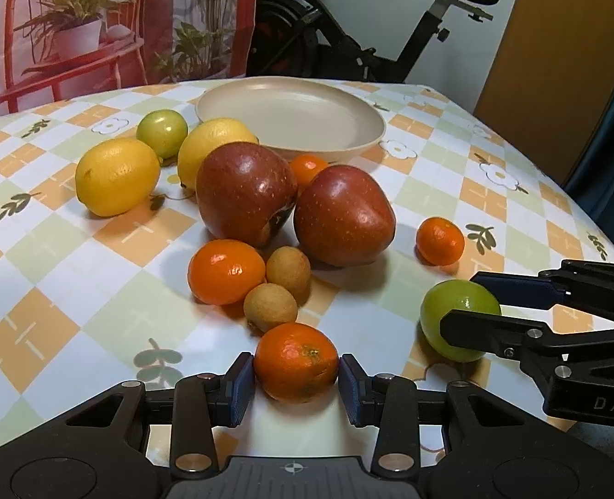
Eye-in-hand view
State how much farther from the camera the point at (x=200, y=84) is than the tangerine at (x=296, y=368). Answer in a sentence.
=> The point at (x=200, y=84) is farther by 30.4 centimeters.
Checking: how far is the tangerine at (x=296, y=368) from the point at (x=200, y=84)? Answer in a sentence.
=> It's about 44.5 centimeters.
Estimate the camera's range to the point at (x=33, y=278). Tell me briefly.
=> 17.9 centimeters from the camera.
If I'm looking through this camera, how far away is the point at (x=407, y=223)? Tell me briefly.
=> 27.4 centimeters, roughly.
How far off is the point at (x=23, y=392) from whoever took this picture? Tell me briefly.
=> Somewhere near 12.8 centimeters.
